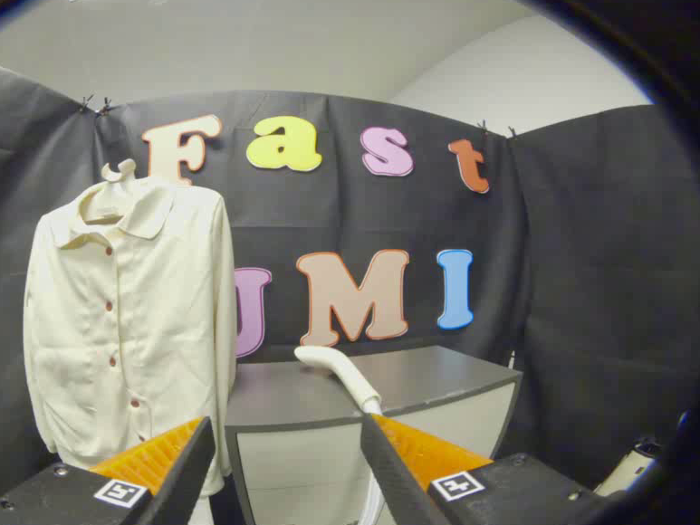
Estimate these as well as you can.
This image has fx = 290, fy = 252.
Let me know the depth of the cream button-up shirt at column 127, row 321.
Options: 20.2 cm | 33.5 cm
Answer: 33.5 cm
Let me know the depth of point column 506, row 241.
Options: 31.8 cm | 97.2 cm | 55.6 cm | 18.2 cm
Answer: 97.2 cm
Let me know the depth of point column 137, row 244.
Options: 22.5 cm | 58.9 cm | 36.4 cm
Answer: 36.4 cm
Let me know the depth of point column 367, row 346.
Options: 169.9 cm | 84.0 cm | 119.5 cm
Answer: 84.0 cm
